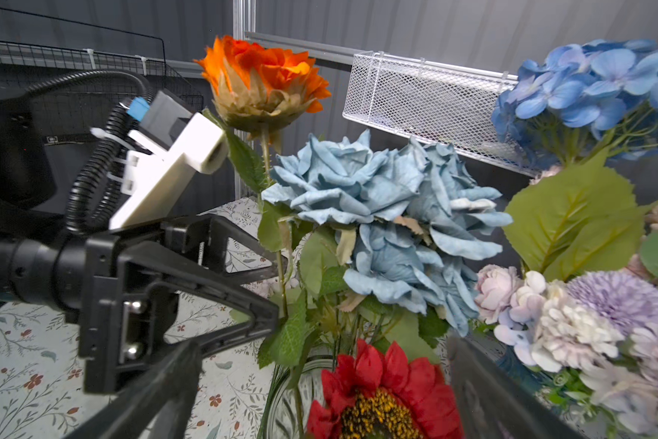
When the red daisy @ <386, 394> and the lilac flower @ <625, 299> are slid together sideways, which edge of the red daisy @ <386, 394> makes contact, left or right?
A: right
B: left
A
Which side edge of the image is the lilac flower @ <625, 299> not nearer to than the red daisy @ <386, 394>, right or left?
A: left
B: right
A
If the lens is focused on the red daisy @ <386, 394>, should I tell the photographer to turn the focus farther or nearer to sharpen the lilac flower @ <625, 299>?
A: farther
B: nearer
A
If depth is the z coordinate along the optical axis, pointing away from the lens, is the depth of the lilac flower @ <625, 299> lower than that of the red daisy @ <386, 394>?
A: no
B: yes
A
